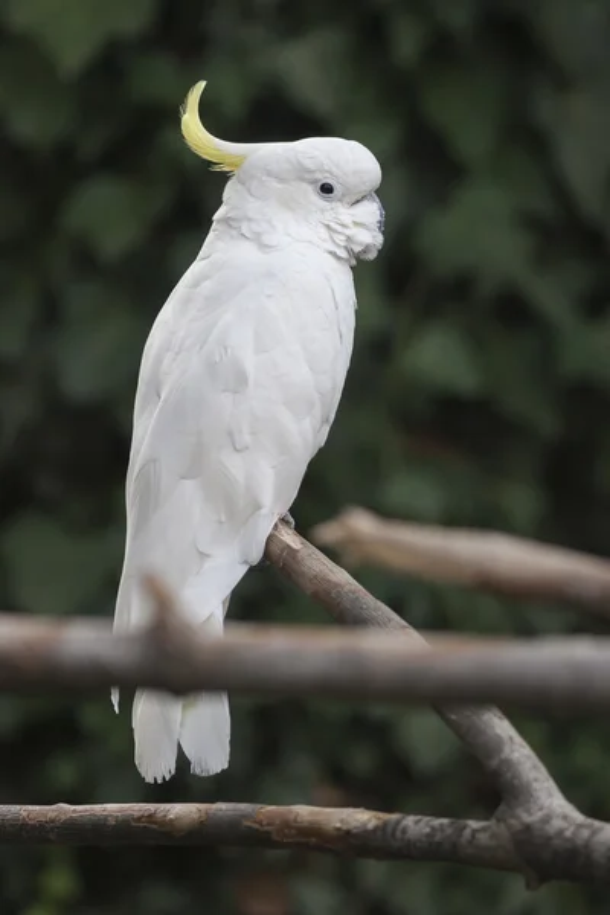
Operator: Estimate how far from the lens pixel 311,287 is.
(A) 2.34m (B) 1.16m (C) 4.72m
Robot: A
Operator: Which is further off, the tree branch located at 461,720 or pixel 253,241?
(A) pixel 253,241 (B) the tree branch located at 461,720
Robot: A
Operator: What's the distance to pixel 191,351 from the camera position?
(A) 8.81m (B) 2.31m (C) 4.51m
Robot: B
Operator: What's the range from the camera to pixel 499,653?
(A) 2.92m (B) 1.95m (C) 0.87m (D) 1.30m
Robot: D
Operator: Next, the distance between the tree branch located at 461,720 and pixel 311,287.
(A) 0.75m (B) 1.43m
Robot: A
